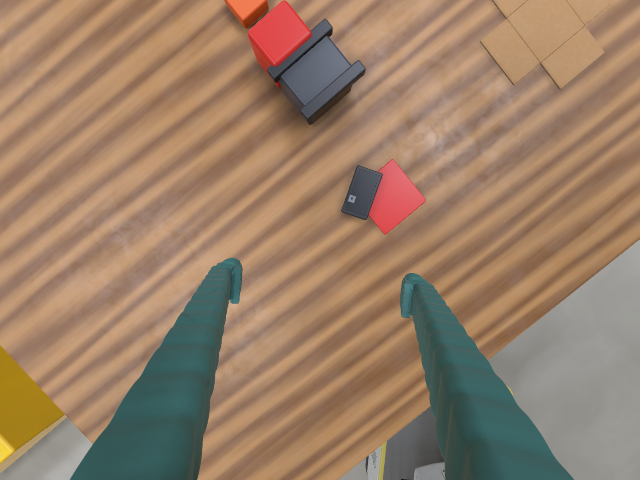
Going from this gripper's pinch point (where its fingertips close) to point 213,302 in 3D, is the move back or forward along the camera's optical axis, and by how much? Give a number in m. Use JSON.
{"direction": "back", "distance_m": 0.145}

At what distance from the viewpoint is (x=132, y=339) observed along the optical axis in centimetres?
46.0

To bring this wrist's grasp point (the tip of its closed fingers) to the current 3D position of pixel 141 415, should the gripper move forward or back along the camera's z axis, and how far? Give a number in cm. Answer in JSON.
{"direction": "back", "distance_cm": 23.3}

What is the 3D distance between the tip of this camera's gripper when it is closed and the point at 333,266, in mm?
158

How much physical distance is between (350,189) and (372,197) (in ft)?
0.139

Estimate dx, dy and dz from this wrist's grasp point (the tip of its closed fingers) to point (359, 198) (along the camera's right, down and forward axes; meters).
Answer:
(0.070, -0.130, 0.138)

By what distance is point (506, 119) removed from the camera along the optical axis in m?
0.441

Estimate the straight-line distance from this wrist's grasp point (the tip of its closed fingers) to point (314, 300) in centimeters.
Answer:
17.0

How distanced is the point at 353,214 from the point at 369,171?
82 millimetres

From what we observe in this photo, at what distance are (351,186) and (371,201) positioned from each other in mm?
45

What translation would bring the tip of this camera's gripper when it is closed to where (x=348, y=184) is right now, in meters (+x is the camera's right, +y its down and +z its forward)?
(0.051, -0.157, 0.148)

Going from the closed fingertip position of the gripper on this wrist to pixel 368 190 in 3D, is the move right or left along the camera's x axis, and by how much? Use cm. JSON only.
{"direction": "right", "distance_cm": 8.6}

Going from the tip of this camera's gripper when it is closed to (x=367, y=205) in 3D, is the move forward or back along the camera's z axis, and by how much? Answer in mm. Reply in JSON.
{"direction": "forward", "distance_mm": 139}

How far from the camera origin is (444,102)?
1.441ft

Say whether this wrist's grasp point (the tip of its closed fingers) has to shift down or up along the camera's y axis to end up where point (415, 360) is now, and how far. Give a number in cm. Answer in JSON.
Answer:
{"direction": "down", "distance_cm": 17.7}

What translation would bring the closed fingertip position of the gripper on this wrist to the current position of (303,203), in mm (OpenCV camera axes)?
(-32, -122, 150)

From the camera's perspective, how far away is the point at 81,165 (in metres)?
0.443

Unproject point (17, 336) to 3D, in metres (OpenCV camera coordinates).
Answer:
(-0.575, 0.183, 0.459)

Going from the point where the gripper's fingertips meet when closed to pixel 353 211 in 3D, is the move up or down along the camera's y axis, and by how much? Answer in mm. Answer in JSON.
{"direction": "up", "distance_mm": 106}

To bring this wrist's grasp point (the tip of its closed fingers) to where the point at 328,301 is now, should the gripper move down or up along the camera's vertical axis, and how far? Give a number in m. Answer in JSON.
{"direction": "down", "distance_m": 0.062}
